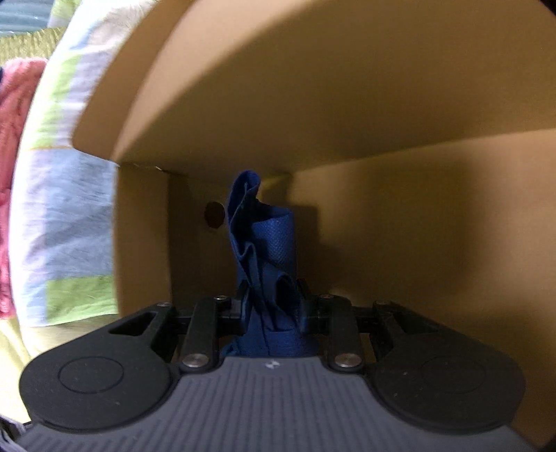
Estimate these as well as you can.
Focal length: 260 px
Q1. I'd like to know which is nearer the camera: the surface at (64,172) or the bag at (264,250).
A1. The bag at (264,250).

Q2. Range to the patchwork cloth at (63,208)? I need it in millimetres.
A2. 210 millimeters.

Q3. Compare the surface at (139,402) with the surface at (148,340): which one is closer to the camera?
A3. The surface at (139,402).

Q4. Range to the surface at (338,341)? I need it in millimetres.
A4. 65 millimeters.

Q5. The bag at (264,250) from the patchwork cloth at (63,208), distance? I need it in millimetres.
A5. 244 millimeters.

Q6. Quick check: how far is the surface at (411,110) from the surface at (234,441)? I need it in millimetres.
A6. 109 millimeters.

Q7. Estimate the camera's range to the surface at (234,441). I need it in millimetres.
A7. 32 millimeters.

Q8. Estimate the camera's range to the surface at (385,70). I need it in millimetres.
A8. 63 millimeters.

